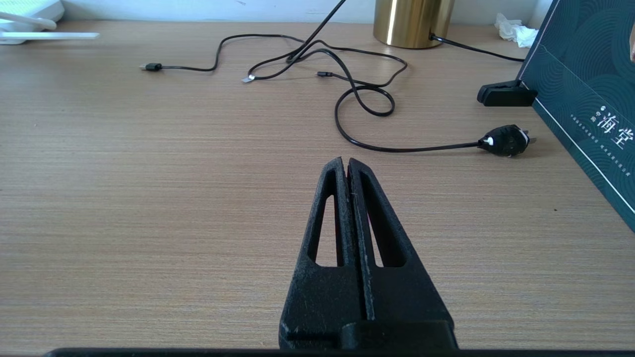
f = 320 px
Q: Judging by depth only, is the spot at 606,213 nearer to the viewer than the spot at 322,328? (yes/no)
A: no
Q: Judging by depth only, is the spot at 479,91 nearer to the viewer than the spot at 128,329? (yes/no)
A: no
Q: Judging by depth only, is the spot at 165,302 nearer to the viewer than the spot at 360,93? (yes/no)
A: yes
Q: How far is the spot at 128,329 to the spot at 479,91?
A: about 42 cm
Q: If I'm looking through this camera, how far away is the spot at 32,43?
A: about 50 cm
